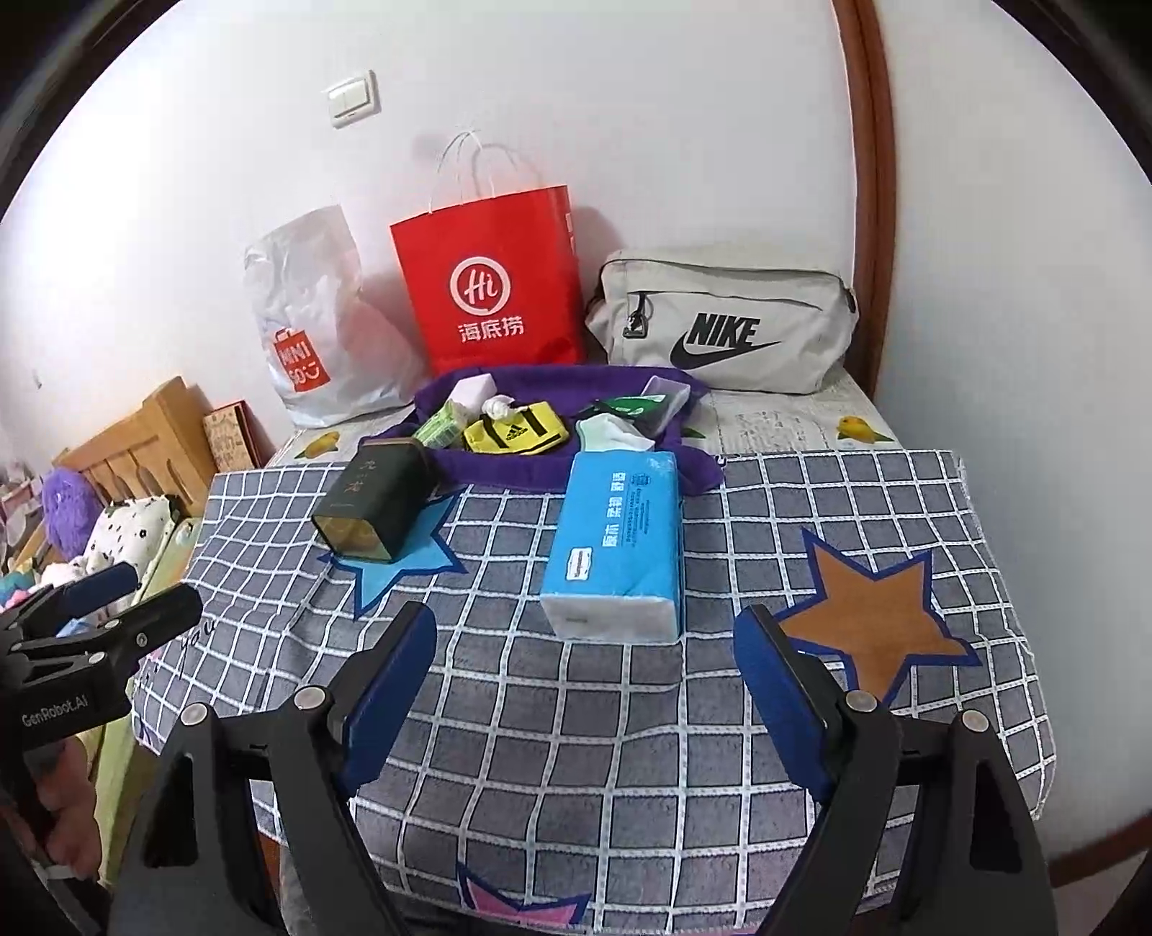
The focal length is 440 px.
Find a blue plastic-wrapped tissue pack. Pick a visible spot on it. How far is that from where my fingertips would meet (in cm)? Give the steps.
Where the fingertips would meet: pixel (588, 612), depth ≈ 12.9 cm
Blue plastic-wrapped tissue pack: pixel (618, 541), depth ≈ 30.0 cm
Ahead = object depth - fingertip depth = 30.0 - 12.9 = 17.1 cm
Right of the fingertips ≈ 2.1 cm
Down from the fingertips ≈ -0.1 cm
Distance = sqrt(ahead^2 + right^2 + down^2) = sqrt(17.1^2 + 2.1^2 + (-0.1)^2) = 17.2 cm
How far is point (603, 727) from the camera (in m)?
0.256
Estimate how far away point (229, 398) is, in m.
0.778
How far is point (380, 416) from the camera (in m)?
0.621
